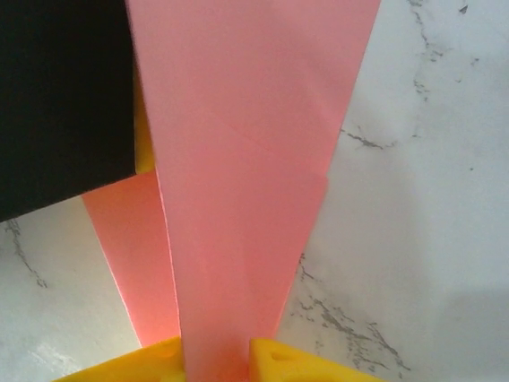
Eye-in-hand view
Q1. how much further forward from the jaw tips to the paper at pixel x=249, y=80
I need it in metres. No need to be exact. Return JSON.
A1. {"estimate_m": 0.04}

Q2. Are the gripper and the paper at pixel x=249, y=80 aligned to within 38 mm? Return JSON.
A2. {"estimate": false}

